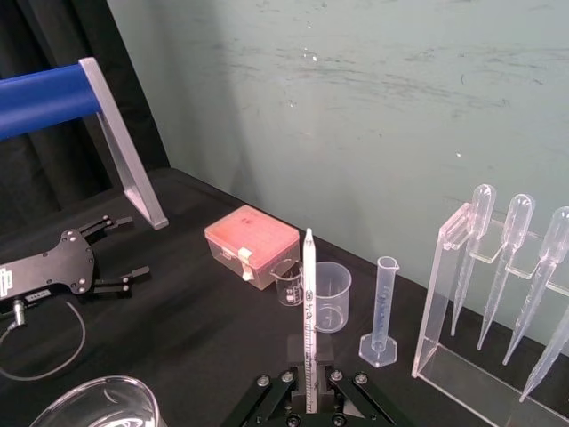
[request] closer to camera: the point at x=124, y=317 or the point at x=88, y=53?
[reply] The point at x=124, y=317.
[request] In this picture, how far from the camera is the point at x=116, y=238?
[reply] Roughly 61.3 centimeters.
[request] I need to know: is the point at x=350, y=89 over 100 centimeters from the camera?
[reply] Nope.
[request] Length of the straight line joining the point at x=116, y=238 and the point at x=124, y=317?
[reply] Roughly 19.7 centimeters.
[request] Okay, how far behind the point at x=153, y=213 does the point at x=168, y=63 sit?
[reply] Roughly 53.2 centimeters.
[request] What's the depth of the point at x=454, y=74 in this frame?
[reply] Roughly 54.8 centimeters.
